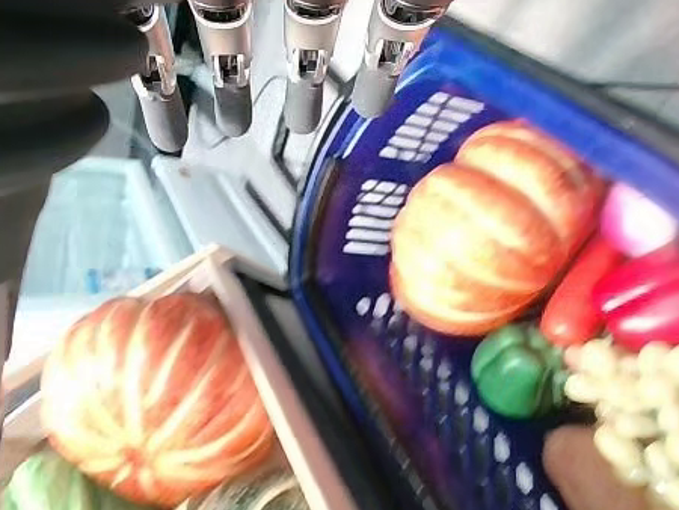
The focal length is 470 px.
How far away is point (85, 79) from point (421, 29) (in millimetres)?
106

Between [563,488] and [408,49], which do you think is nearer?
[408,49]

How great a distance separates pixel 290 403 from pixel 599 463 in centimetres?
25.4

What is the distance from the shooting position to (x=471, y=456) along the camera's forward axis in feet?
1.52

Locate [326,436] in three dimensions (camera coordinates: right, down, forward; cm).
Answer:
(-1.2, 15.2, 40.7)

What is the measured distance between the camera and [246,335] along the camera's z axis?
17.85 inches

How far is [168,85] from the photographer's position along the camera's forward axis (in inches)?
5.75

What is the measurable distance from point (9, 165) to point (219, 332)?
1.319 feet

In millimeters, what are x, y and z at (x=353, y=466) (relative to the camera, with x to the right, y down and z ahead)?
(10, 171, 397)

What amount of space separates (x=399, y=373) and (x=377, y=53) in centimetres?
40.4

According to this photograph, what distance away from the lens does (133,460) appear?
1.326 feet

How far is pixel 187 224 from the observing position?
3.507 feet

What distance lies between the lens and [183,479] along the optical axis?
409mm

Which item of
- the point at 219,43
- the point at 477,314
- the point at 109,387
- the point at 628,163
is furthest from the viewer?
the point at 477,314

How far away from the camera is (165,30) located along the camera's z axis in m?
0.13

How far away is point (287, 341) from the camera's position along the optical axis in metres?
0.49

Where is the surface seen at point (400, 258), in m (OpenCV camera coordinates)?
(0.059, 0.004, 0.480)

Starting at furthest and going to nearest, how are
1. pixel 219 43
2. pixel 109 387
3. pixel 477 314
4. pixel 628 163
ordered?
pixel 477 314 → pixel 109 387 → pixel 628 163 → pixel 219 43

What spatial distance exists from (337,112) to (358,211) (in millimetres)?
118

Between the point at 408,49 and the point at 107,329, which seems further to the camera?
the point at 107,329

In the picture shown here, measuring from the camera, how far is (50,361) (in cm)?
40.9

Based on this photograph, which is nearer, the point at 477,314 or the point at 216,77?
the point at 216,77

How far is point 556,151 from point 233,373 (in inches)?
13.54
